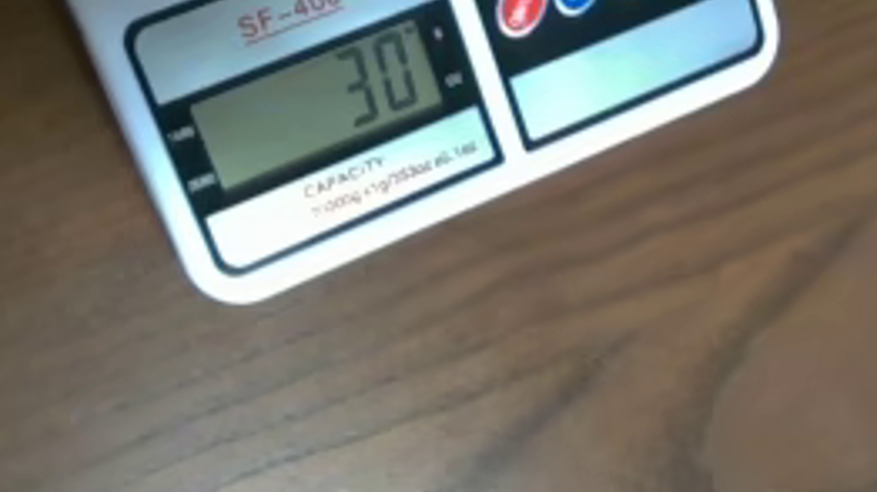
How wide is the display from the gripper's point of view, in metres? A rough figure will do.

~0.02m

Figure out the length of the display. (Unit: metres) A rough figure will do.

~0.05m

